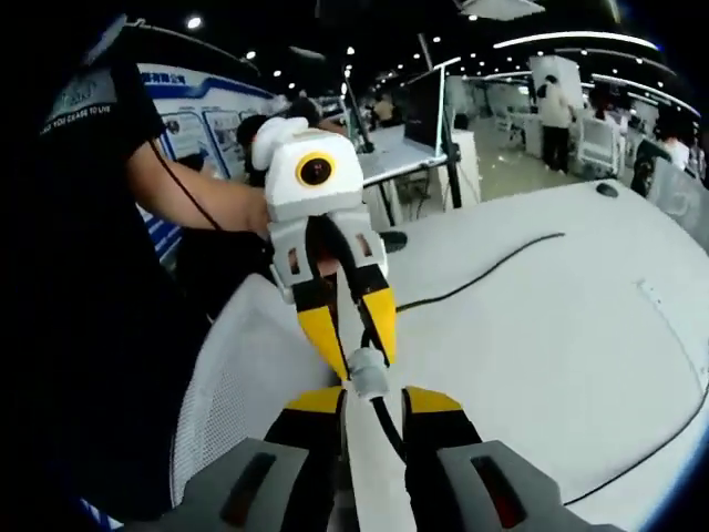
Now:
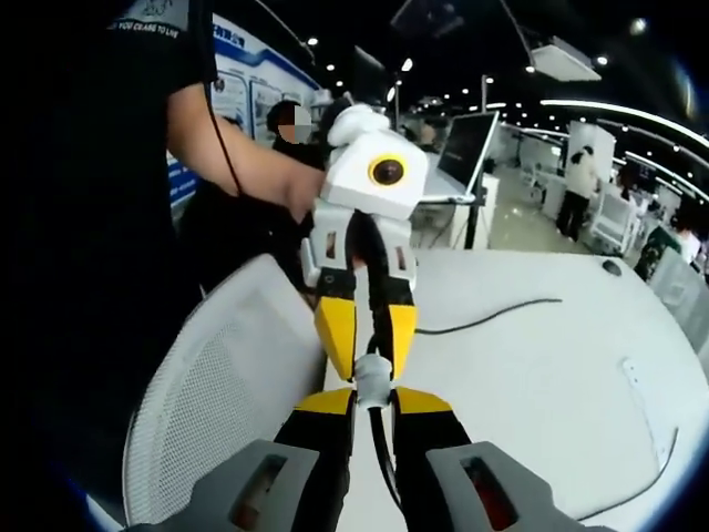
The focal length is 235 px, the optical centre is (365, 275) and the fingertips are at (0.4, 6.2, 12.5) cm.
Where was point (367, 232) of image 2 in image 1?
[327, 232]
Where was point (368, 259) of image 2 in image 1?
[338, 256]
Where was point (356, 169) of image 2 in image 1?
[287, 180]
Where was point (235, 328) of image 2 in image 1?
[245, 351]
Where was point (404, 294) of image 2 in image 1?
[376, 279]
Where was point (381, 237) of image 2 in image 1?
[341, 232]
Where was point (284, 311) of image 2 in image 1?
[286, 323]
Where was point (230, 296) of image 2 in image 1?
[232, 323]
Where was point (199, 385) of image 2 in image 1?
[224, 414]
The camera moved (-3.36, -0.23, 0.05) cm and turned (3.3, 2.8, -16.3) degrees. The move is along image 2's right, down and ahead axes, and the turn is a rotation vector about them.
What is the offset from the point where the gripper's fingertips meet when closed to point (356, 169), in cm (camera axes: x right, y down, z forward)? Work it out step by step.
In image 1: (287, 180)
Lens distortion: small
Without the rotation = (287, 180) rotated by (-3.3, -2.8, 16.3) degrees = (304, 175)
Disparity in x = 304 − 356 = -52 px
Pixels from centre = 304 − 365 = -61 px
Depth = (focal length × move right − pixels from centre × move ahead) / disparity = (235 × (-3.36) − (-61) × 0.05) / (-52) = (-789.6 − (-3.05)) / (-52) = -786.55 / (-52) = 15.1 cm
Right of the camera ≈ -0.6 cm
Down from the camera ≈ -7.4 cm
From the fingertips = (right, down, depth) − fingertips = (-0.6, -7.4, 15.1) − (0.4, 6.2, 12.5) = (-1.0, -13.6, 2.6) cm
Between the fingers? no
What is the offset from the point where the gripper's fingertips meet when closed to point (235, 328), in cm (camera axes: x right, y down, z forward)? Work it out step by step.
In image 1: (245, 351)
Lens distortion: too large to triangulate
Depth ≈ 24.8 cm
Right of the camera ≈ -15.8 cm
Down from the camera ≈ 6.4 cm
From the fingertips = (right, down, depth) − fingertips = (-15.8, 6.4, 24.8) − (0.4, 6.2, 12.5) = (-16.2, 0.2, 12.3) cm
Between the fingers? no
